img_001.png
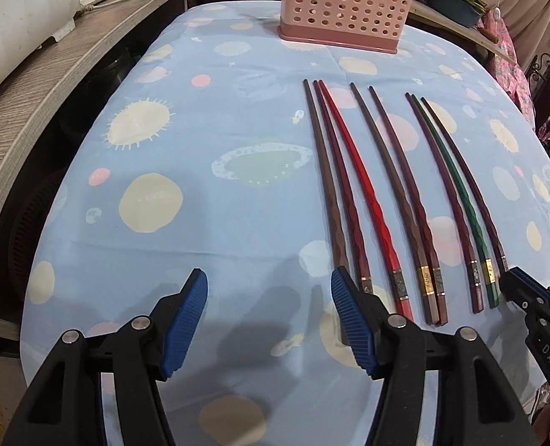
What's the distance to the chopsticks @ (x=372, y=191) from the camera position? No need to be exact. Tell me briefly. The chopsticks @ (x=372, y=191) are at a depth of 18 centimetres.
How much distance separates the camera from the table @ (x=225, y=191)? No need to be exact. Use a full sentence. Relative to the camera, the table @ (x=225, y=191) sits at a depth of 17 centimetres.
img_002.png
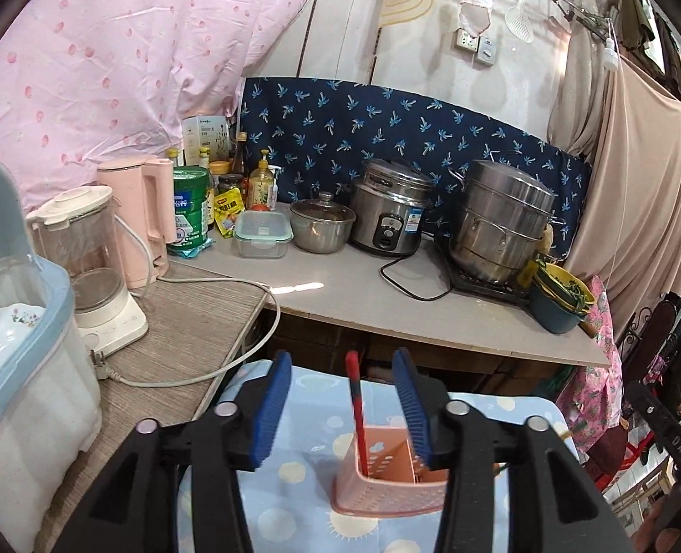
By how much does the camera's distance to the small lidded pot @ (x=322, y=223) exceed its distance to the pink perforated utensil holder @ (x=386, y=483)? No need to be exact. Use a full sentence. Along the optical axis, the small lidded pot @ (x=322, y=223) is offset behind the pink perforated utensil holder @ (x=386, y=483) by 52 centimetres.
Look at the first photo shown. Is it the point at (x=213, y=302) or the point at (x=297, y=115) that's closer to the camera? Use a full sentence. The point at (x=213, y=302) and the point at (x=297, y=115) differ in depth, and the closer of them is the point at (x=213, y=302).
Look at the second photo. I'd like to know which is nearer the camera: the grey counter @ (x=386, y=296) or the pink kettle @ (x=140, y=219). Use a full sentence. Of the grey counter @ (x=386, y=296) and the pink kettle @ (x=140, y=219), the camera is closer to the pink kettle.
